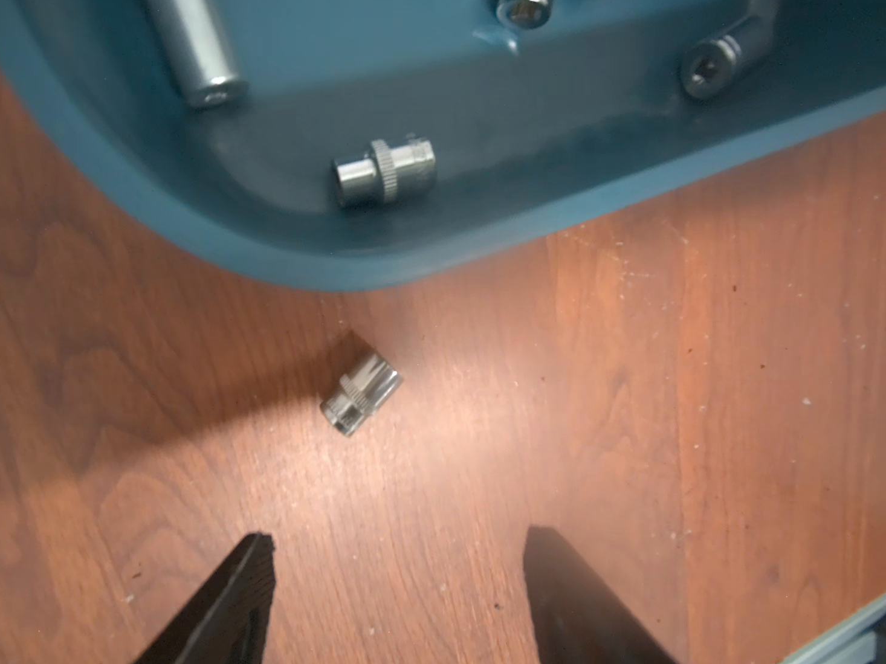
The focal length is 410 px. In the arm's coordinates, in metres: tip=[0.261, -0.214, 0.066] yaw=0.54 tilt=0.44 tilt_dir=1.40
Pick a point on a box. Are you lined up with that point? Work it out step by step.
Box: pixel (335, 270)
Going straight down, the gripper lands at: (361, 435)
Gap right in the image ≈ -0.017 m
Gap up in the image ≈ 0.059 m
Image right, in the arm's axes = (cos(yaw), sin(yaw)) = (cos(0.54), sin(0.54)) = (0.858, 0.514)
Image up, in the arm's axes = (-sin(yaw), cos(yaw)) = (-0.514, 0.858)
Move = gap right × image right + gap up × image up = -0.017 × (0.858, 0.514) + 0.059 × (-0.514, 0.858) = (-0.045, 0.042) m
Goal = tip + move = (0.261, -0.214) + (-0.045, 0.042) = (0.216, -0.172) m
Length of the move = √((-0.045)² + 0.042²) = 0.062 m
Lined up (within 0.02 m)? 0.062 ≥ 0.02, so no
